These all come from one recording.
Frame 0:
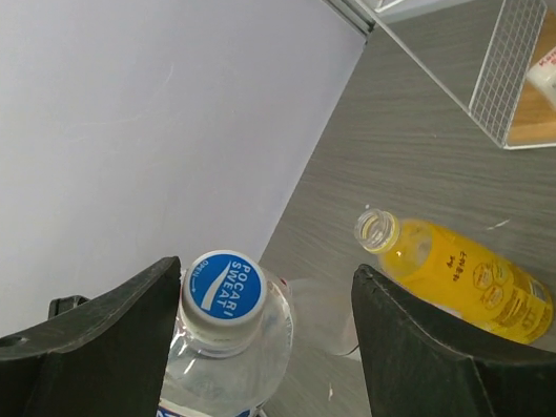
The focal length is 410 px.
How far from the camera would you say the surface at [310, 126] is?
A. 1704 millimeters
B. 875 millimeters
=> B
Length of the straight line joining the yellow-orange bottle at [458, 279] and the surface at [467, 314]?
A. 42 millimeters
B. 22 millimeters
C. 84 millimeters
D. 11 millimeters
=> A
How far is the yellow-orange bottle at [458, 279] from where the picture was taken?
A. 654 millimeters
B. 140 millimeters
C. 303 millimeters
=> C
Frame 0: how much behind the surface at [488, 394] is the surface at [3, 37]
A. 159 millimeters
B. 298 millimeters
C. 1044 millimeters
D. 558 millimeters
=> D
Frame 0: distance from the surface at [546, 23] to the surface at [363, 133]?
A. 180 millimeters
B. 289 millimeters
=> B
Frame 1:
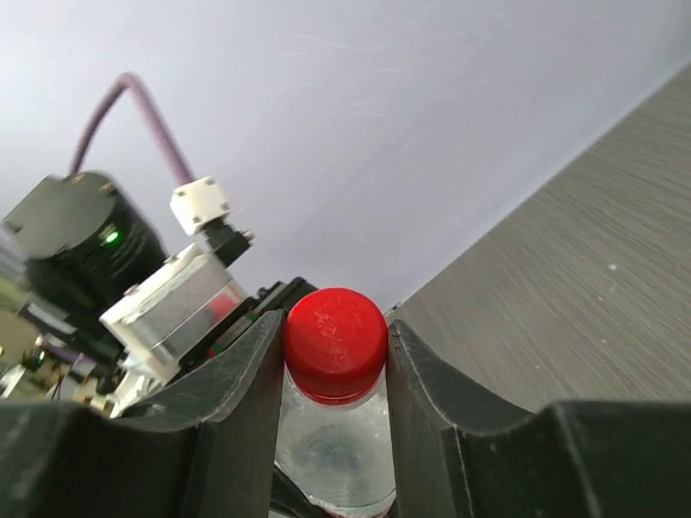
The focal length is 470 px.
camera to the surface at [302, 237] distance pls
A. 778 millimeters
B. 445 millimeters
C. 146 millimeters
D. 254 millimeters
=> A
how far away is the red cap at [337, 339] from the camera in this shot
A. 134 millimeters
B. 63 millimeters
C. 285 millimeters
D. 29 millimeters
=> A
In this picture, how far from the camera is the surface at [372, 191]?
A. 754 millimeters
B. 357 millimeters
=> A
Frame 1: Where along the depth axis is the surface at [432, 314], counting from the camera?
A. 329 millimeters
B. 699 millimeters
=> B
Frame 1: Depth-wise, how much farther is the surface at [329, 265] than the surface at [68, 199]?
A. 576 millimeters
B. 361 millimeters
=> A
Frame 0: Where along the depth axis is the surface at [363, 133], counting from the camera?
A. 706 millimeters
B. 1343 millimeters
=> A
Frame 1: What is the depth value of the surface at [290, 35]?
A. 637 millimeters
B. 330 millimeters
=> A
